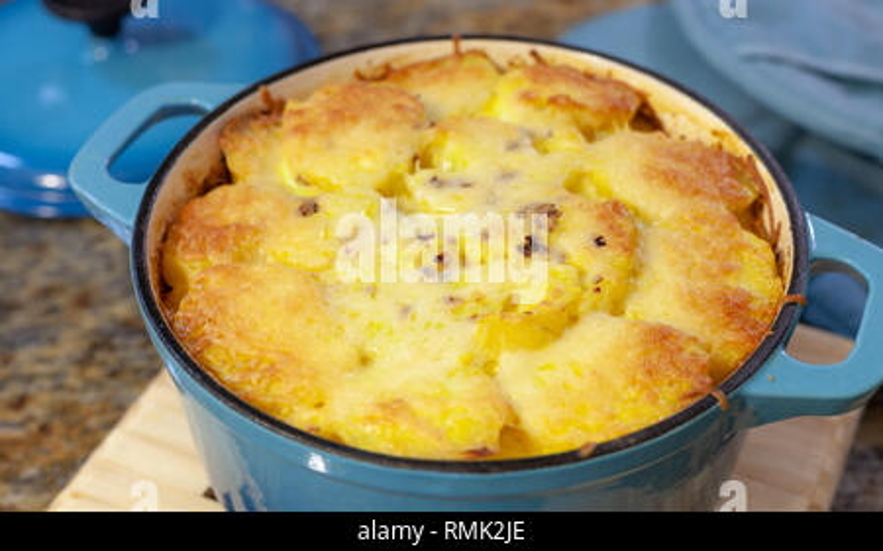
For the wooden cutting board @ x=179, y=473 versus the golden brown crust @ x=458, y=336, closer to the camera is the golden brown crust.
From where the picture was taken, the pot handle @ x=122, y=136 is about 54.8 centimeters away.
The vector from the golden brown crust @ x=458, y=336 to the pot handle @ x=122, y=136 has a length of 16.6 centimeters.
